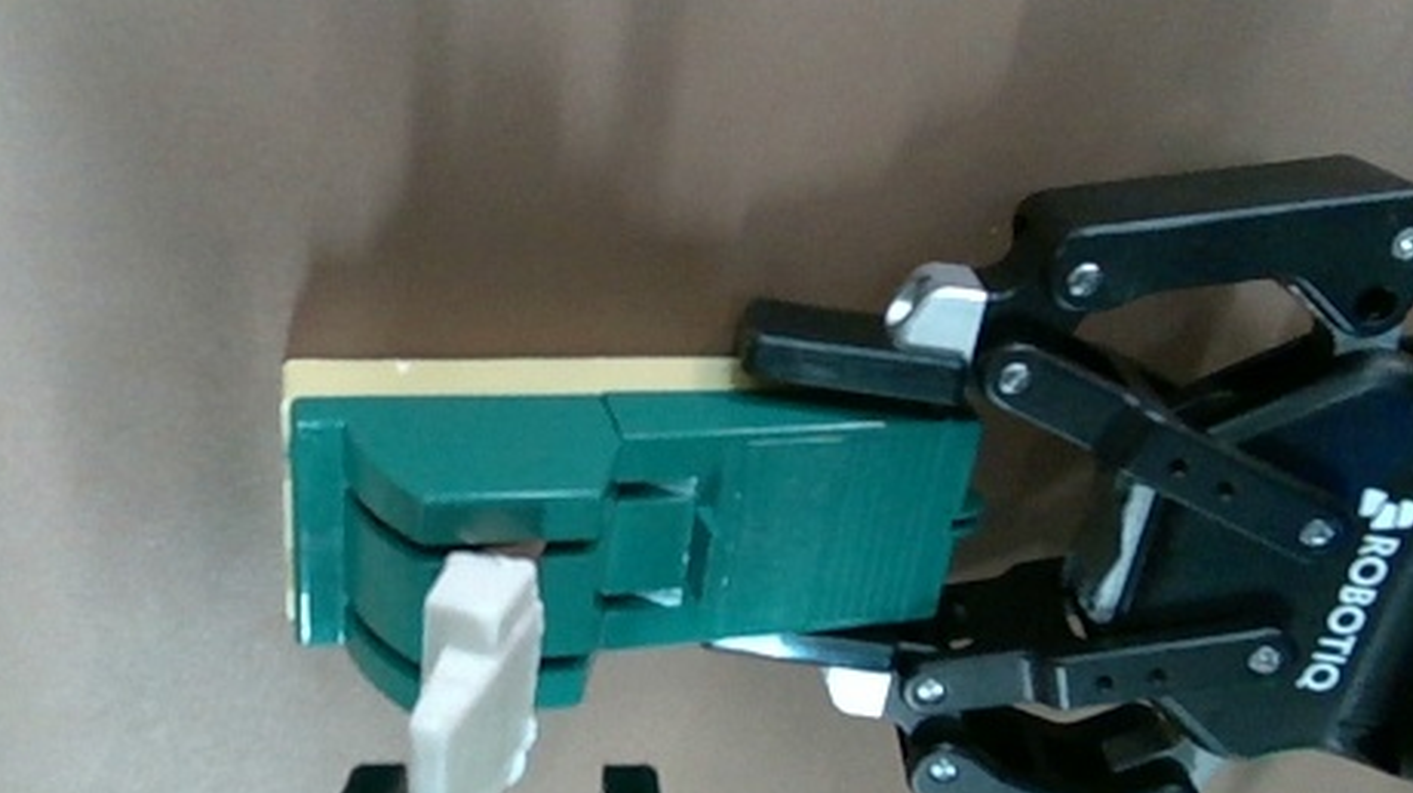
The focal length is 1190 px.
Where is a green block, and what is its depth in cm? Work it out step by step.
Location: (683, 517)
Edge pixels: (292, 553), (952, 540)
Size in the image = sqrt((952 - 292)^2 + (553 - 540)^2) = 660 px
Real size: about 11.4 cm
Distance = focal length * real size / size in the image = 1190 * 11.4 / 660 = 20.6 cm
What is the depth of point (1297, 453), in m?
0.191
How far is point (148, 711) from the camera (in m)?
0.232
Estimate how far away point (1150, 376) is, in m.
0.213
